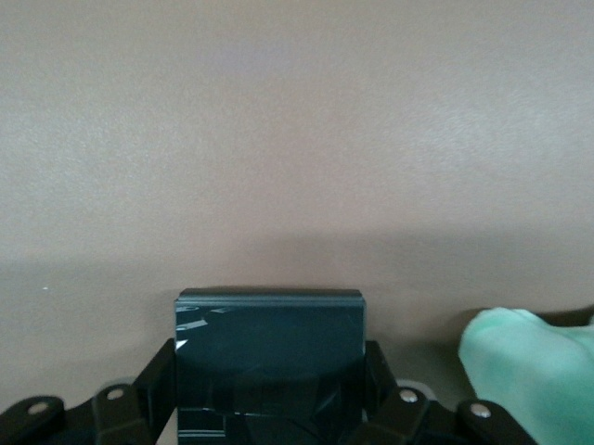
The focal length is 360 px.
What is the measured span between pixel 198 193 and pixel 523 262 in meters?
0.154

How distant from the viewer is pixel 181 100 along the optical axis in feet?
0.506

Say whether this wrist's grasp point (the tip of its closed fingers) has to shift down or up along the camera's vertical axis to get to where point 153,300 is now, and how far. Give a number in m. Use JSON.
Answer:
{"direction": "up", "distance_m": 0.026}

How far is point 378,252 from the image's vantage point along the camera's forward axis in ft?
0.534

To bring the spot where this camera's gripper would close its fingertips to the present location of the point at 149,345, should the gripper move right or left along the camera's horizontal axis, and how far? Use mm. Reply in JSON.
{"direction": "left", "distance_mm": 55}

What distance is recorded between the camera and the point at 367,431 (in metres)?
0.088

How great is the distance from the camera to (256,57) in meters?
0.156

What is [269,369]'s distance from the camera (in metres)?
0.137

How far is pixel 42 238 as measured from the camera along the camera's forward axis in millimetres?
153

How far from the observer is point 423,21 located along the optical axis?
160 mm

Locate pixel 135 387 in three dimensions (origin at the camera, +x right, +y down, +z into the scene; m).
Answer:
(-0.053, 0.053, 0.116)

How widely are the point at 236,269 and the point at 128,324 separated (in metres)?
0.053

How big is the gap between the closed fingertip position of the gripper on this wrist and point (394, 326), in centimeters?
5.6

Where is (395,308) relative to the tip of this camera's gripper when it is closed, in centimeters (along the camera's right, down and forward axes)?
(5.5, -2.1, 0.1)

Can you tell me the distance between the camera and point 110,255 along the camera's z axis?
0.509 ft

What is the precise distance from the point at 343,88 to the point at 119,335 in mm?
147

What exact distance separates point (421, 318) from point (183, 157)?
13.0cm

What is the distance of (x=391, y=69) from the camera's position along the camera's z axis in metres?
0.160

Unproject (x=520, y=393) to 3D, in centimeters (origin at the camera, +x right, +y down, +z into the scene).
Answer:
(7.9, 6.1, 12.7)

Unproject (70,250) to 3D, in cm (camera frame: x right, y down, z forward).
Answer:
(-9.9, 1.2, 15.4)

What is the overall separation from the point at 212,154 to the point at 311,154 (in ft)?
0.142
